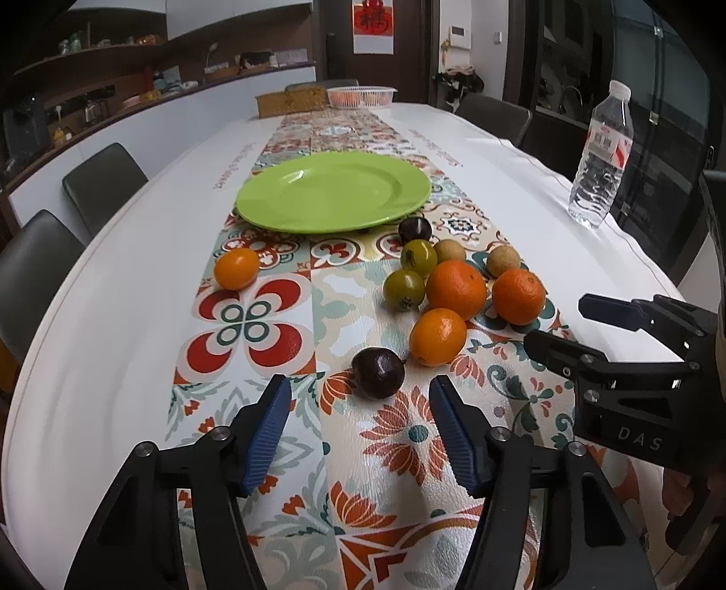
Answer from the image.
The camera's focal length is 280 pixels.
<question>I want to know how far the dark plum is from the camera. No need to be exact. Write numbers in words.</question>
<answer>fourteen centimetres</answer>
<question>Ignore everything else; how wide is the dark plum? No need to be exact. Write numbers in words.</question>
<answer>three centimetres</answer>
